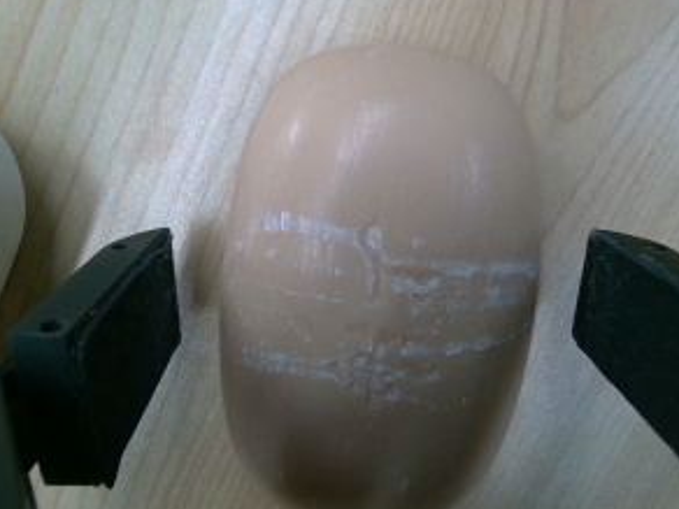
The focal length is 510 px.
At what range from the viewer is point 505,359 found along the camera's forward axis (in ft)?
0.28

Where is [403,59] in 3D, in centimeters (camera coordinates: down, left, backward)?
(-3.1, -1.0, -7.9)

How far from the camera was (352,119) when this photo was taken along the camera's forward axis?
7.4 centimetres

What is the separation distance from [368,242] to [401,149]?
0.047ft

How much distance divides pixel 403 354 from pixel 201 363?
2.22 inches

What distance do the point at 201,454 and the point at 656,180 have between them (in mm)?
119

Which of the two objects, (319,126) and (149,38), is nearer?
(319,126)

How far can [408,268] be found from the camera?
0.07 m

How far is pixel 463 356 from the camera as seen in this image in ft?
0.27

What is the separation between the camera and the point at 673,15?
0.347 feet

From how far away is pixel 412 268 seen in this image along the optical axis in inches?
2.90

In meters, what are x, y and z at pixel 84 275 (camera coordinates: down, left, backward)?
(0.003, 0.038, -0.074)

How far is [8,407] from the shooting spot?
5.7 cm

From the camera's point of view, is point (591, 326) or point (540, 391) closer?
point (591, 326)

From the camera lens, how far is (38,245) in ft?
0.36

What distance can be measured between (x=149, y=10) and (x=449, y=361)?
91 mm

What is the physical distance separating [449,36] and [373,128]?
0.04 m

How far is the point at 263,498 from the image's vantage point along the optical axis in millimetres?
118

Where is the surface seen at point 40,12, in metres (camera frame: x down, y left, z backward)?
(-0.050, 0.062, -0.102)

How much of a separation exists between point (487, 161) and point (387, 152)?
16 millimetres

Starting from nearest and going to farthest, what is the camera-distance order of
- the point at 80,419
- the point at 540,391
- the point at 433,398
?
1. the point at 80,419
2. the point at 433,398
3. the point at 540,391

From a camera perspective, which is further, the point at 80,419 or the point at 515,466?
the point at 515,466

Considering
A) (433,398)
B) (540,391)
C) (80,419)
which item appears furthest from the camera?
(540,391)
